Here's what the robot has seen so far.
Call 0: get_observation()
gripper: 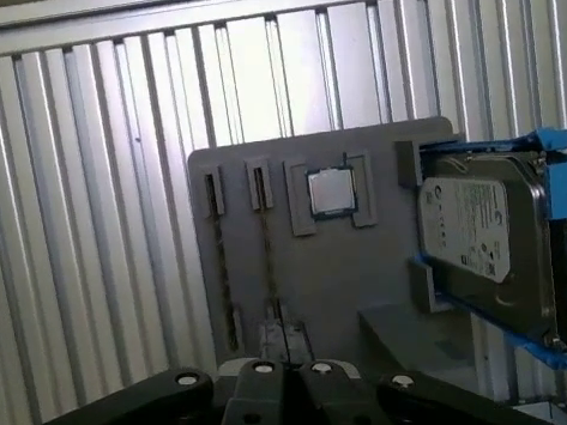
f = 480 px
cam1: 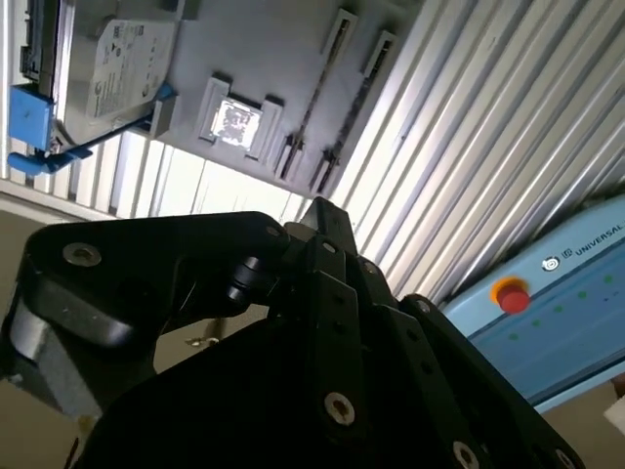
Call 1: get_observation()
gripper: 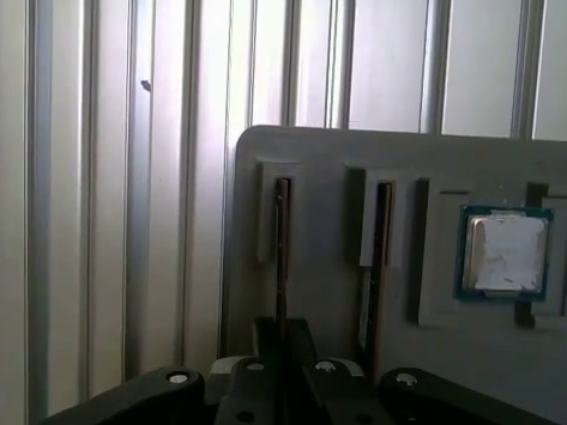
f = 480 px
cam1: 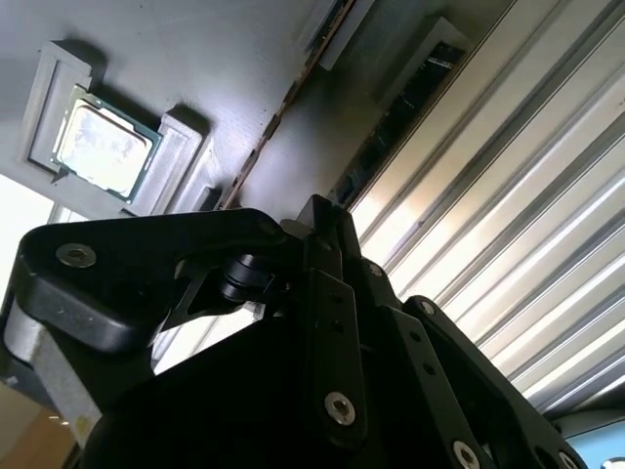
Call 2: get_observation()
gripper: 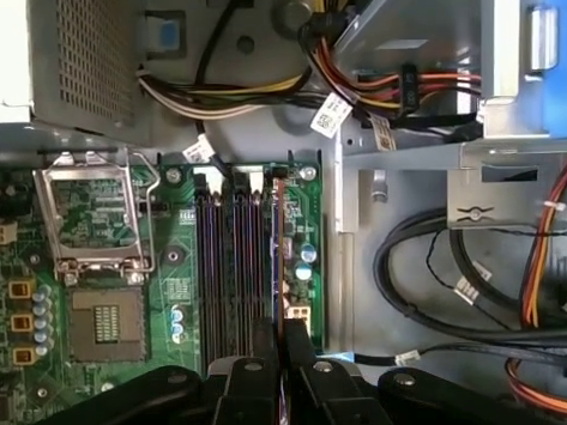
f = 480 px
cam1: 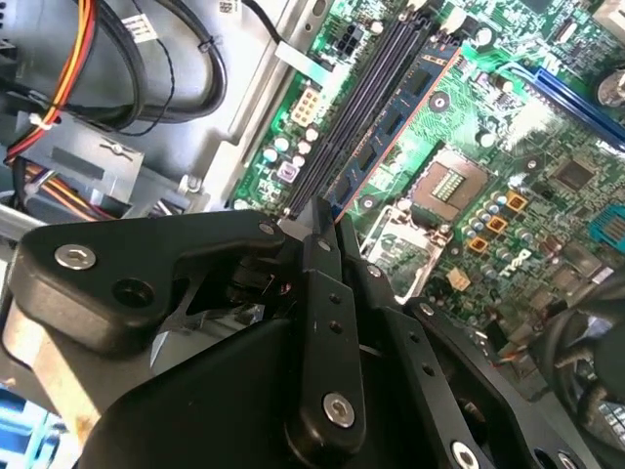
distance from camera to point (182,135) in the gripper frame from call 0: 14.3 inches
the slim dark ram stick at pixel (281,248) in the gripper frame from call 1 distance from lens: 6.9 inches
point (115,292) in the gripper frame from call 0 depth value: 14.7 inches
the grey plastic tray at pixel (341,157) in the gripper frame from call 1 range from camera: 7.3 inches
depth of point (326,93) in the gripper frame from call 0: 14.6 inches
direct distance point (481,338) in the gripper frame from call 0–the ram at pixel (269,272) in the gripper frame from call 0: 7.3 inches
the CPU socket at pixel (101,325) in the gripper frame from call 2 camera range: 9.9 inches
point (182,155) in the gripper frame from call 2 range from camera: 10.1 inches
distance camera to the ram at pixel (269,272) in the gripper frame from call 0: 14.7 inches
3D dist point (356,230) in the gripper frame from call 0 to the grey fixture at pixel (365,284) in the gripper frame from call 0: 1.7 inches
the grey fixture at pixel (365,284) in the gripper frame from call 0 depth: 15.0 inches
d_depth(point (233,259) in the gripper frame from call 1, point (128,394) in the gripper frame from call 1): 3.5 inches
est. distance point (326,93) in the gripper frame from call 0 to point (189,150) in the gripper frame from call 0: 4.5 inches
